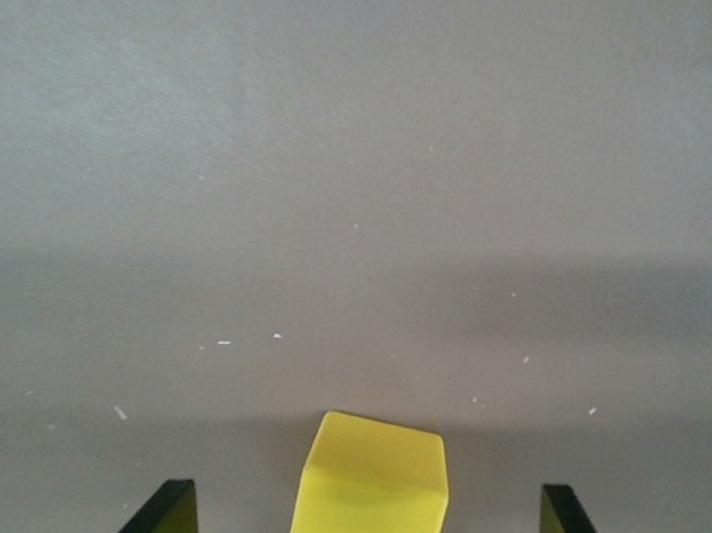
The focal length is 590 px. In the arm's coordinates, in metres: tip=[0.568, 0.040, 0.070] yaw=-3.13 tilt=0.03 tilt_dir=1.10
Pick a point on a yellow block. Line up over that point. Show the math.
Yellow block: pixel (367, 514)
Spot straight below the gripper: (387, 405)
Error right in the image ≈ -0.004 m
Error up in the image ≈ -0.020 m
Image right, in the arm's axes = (cos(yaw), sin(yaw)) = (cos(-3.13), sin(-3.13)) = (-1.000, -0.012)
Image up, in the arm's axes = (-sin(yaw), cos(yaw)) = (0.012, -1.000)
Move = error right × image right + error up × image up = -0.004 × (-1.000, -0.012) + (-0.020) × (0.012, -1.000) = (0.004, 0.020) m
Goal = tip + move = (0.568, 0.040) + (0.004, 0.020) = (0.572, 0.060) m
Length of the move = √(0.004² + 0.020²) = 0.02040 m
Already lined up (within 0.02 m)? 0.02040 ≥ 0.02, so no
